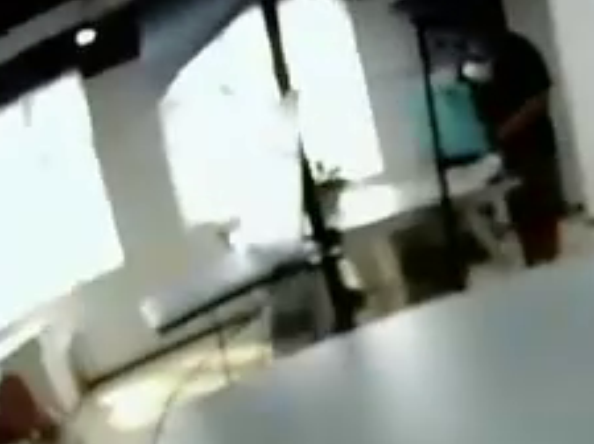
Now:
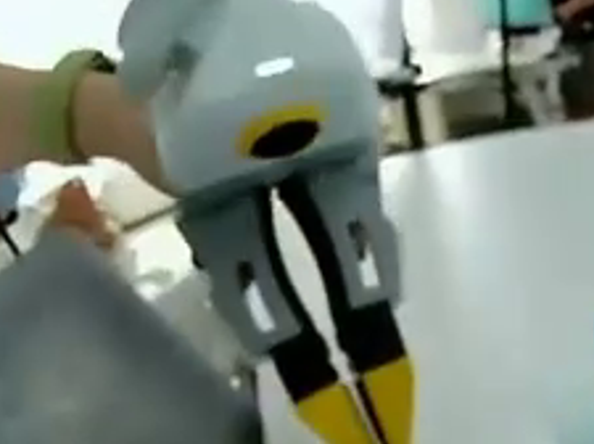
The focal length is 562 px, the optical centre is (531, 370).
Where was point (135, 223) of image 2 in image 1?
[109, 375]
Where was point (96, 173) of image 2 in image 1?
[60, 326]
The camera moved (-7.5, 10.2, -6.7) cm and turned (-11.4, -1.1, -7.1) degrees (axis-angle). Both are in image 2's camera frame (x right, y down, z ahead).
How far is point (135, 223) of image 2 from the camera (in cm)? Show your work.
Match in image 1: (109, 375)
Lens distortion: too large to triangulate
Estimated depth: about 336.5 cm
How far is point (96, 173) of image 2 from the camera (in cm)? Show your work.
Match in image 1: (60, 326)
Lens distortion: too large to triangulate
Estimated depth: about 301.2 cm
